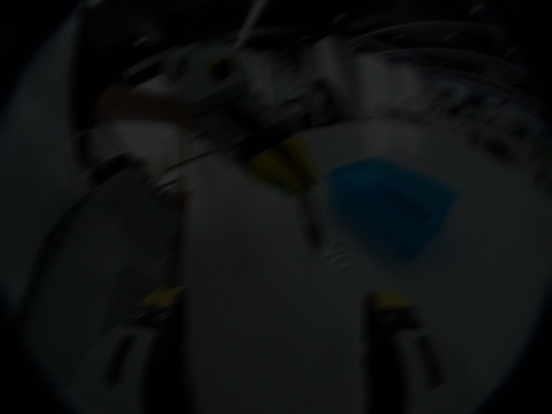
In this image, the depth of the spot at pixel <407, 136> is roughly 0.574 m.
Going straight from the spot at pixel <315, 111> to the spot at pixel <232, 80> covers 2.466 m.
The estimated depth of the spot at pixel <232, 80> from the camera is 0.138 m.
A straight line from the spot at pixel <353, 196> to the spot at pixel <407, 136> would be 0.641 m long.
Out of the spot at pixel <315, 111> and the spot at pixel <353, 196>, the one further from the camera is the spot at pixel <315, 111>.
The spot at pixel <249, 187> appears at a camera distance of 0.385 m.
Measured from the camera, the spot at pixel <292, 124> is 2.205 m away.
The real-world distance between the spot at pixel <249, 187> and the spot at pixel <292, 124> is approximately 2.135 m.
